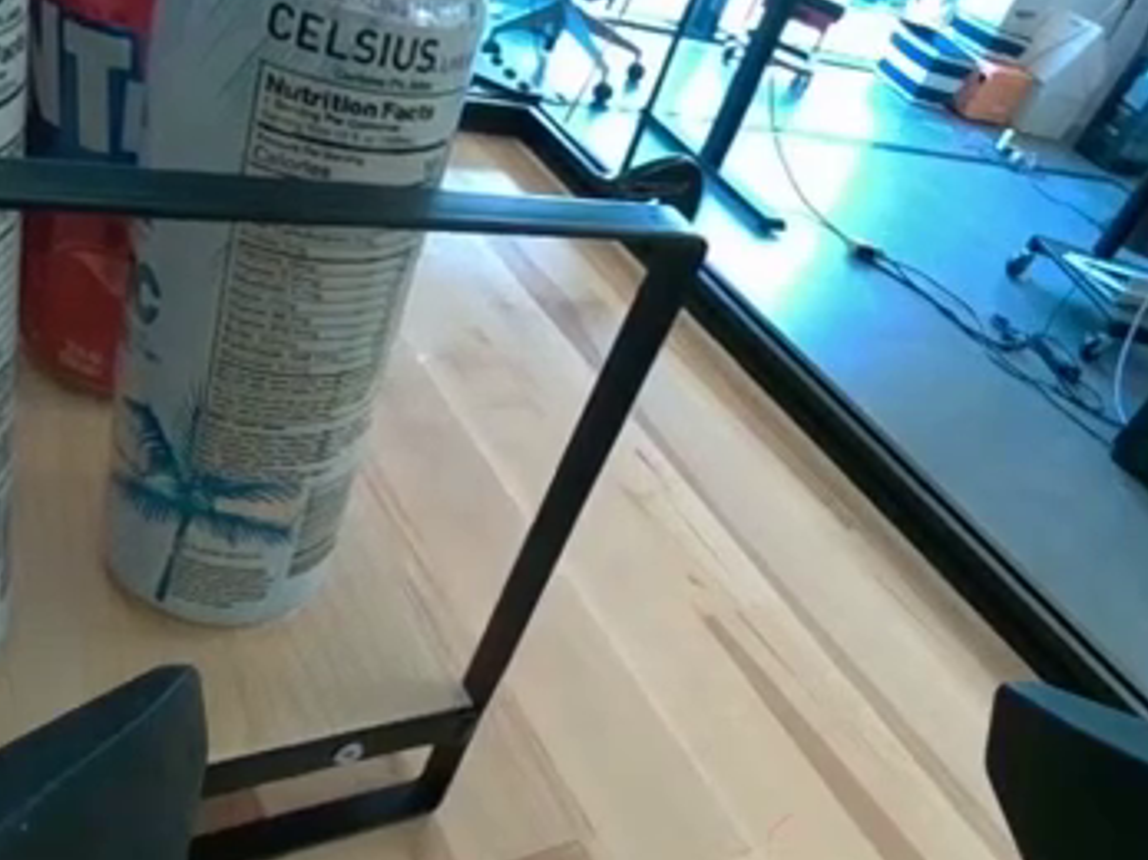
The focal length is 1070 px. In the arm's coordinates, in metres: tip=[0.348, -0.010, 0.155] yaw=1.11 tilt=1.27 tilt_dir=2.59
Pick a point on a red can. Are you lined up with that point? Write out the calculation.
Red can: at (64, 276)
Going straight down, the gripper lands: below the picture
Error right in the picture ≈ -0.118 m
Error up in the picture ≈ 0.205 m
Picture right, in the arm's axes = (cos(yaw), sin(yaw)) = (cos(1.11), sin(1.11)) = (0.445, 0.896)
Picture up, in the arm's axes = (-sin(yaw), cos(yaw)) = (-0.896, 0.445)
Move = error right × picture right + error up × picture up = -0.118 × (0.445, 0.896) + 0.205 × (-0.896, 0.445) = (-0.236, -0.015) m
Goal = tip + move = (0.348, -0.010) + (-0.236, -0.015) = (0.112, -0.025) m
Length of the move = √((-0.236)² + (-0.015)²) = 0.236 m
Lined up (within 0.02 m)? 0.236 ≥ 0.02, so no
